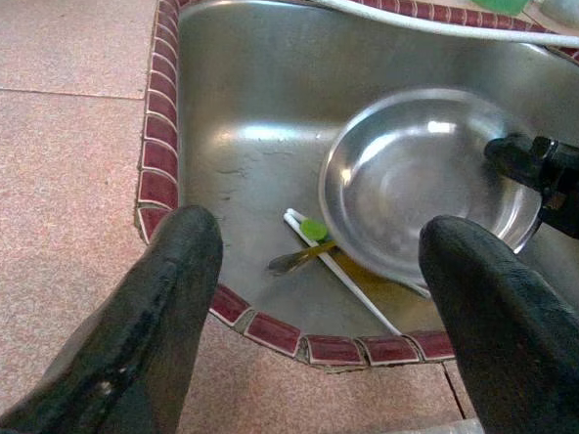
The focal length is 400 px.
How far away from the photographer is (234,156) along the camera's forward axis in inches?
16.14

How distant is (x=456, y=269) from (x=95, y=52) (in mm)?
229

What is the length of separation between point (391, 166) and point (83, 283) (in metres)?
0.246

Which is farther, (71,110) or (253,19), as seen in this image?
(253,19)

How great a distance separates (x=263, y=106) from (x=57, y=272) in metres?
0.320

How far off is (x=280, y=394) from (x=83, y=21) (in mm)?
246

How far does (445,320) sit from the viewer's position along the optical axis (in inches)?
3.66

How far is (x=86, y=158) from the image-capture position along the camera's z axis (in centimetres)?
17.3

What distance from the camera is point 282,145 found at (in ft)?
1.446

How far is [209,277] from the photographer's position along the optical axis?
0.093 m

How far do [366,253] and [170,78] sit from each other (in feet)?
0.599

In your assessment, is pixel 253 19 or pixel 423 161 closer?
pixel 423 161

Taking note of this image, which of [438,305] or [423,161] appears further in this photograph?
[423,161]

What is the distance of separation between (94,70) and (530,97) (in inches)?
17.41

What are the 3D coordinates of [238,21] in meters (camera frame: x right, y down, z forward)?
(-0.045, -0.172, 0.350)

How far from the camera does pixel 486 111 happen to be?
0.296 m

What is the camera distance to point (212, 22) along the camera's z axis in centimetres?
33.3

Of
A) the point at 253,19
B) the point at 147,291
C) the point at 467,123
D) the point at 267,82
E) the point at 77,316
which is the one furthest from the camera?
the point at 267,82

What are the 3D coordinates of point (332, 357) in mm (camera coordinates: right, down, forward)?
(14, 48, 133)

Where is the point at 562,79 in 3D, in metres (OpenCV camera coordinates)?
(0.289, -0.145, 0.413)

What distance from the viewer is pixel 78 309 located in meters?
0.129

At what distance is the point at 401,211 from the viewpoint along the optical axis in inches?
12.26

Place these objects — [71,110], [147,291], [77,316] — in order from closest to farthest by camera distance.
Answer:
[147,291] → [77,316] → [71,110]
